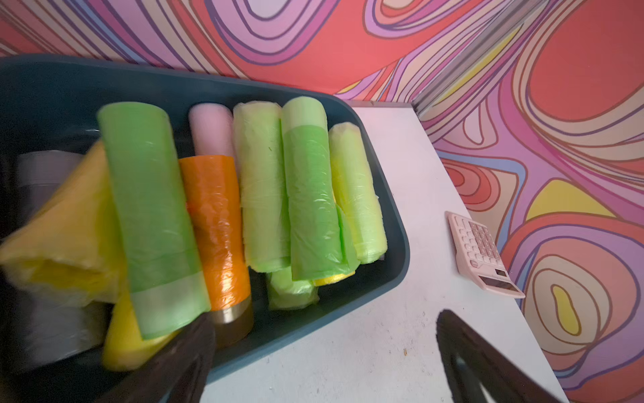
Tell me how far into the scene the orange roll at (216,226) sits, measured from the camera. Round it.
19 cm
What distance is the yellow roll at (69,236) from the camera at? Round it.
13 cm
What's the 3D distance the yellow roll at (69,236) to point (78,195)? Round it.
3 cm
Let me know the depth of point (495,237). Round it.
53 cm
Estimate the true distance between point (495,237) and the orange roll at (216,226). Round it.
60 cm
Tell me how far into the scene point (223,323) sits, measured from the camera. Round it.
19 cm
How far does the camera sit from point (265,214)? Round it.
20 cm
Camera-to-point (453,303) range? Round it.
38 cm
